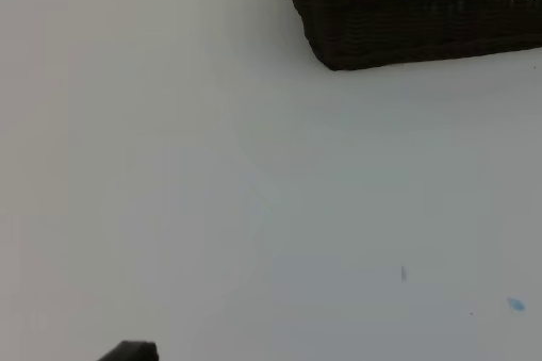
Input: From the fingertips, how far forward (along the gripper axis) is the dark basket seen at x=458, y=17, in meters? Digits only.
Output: 0.420
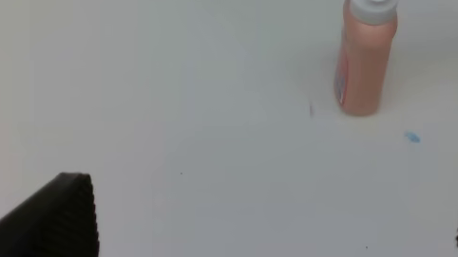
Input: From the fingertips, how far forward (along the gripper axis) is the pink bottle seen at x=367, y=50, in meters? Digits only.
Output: 0.226
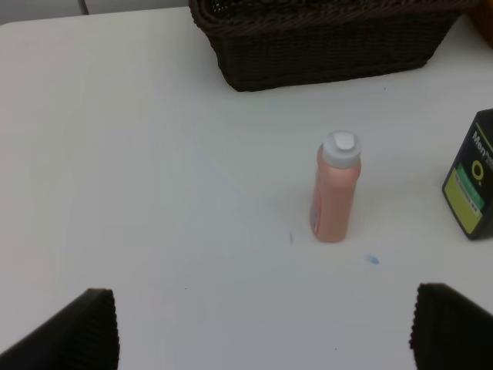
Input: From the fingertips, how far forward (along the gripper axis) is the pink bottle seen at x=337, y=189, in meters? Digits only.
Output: 0.227
